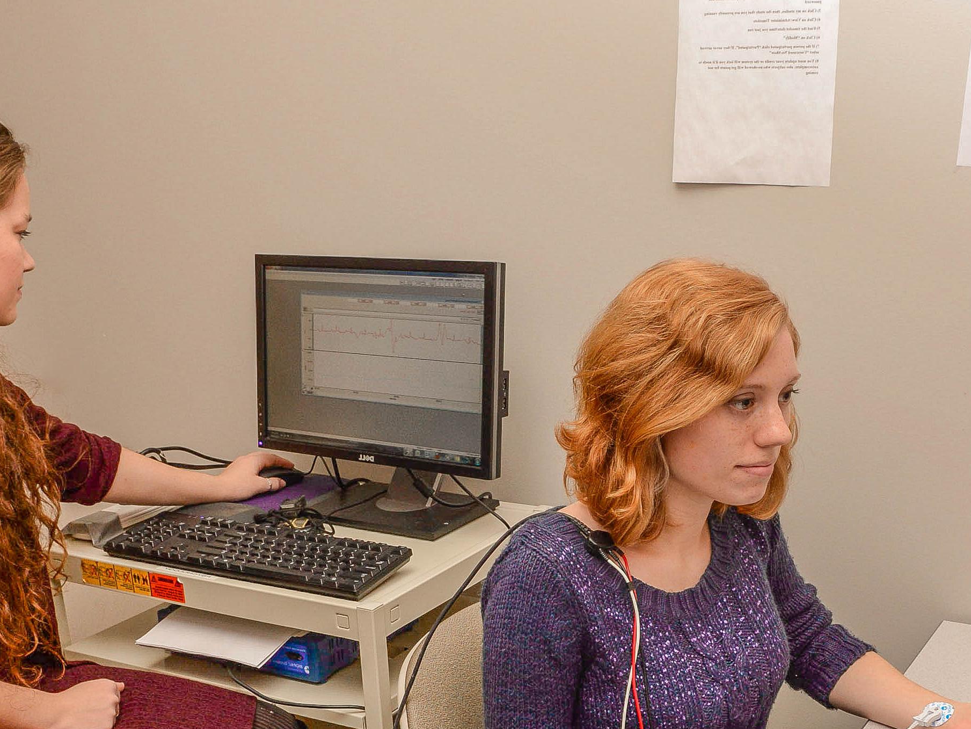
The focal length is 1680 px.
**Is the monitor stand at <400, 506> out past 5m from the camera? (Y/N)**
N

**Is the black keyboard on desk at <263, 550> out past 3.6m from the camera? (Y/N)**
N

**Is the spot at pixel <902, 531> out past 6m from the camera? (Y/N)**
N

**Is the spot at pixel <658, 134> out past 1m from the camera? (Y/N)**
Y

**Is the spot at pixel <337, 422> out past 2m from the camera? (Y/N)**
Y

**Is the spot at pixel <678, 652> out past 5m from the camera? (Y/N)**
N

